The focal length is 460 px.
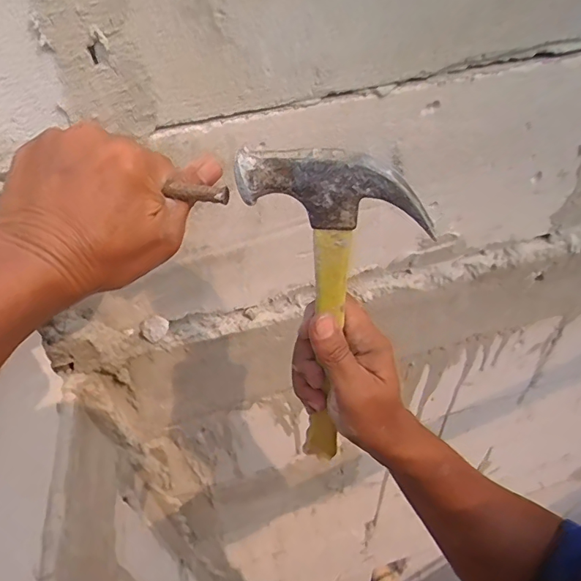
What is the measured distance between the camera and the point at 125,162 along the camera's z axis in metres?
0.234

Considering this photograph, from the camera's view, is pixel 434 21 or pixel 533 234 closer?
pixel 434 21

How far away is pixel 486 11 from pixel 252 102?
0.233 meters

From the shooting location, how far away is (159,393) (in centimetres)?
50.2

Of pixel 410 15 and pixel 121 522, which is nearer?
pixel 410 15

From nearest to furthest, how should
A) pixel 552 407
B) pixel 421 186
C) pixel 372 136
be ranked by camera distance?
1. pixel 372 136
2. pixel 421 186
3. pixel 552 407

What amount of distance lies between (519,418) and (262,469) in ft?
1.718

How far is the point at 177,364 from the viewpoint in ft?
1.580

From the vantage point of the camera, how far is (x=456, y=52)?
0.365m

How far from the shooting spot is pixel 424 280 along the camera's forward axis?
52.6cm

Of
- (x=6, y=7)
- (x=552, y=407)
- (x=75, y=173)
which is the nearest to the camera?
(x=75, y=173)

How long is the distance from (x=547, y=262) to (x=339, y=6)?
40.1cm

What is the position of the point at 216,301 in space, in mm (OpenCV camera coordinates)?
(-76, 11, 465)

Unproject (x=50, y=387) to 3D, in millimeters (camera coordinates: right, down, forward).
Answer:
(-203, 82, 386)

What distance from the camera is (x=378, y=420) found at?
1.024 ft

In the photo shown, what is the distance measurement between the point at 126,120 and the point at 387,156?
219 millimetres

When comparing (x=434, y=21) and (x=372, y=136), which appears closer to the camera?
(x=434, y=21)

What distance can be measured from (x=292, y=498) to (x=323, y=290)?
0.659 metres

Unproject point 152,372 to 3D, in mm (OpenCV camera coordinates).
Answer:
(-145, 86, 479)

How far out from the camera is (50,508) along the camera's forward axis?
344mm

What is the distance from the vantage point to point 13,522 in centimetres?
29.1

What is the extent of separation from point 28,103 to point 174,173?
0.120m

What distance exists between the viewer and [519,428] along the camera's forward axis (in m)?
0.928
